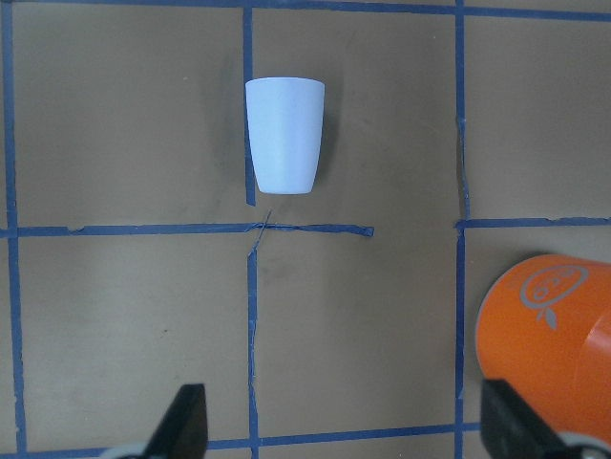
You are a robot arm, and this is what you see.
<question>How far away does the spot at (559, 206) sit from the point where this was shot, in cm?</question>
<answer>51.5 cm.</answer>
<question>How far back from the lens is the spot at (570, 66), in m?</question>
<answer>0.509 m.</answer>
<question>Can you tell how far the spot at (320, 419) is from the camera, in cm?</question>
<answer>49.7 cm.</answer>
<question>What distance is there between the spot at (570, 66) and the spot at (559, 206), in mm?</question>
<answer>161 mm.</answer>
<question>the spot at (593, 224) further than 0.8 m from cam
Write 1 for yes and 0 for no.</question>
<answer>0</answer>
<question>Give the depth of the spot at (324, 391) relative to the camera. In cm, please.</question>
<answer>49.6 cm.</answer>
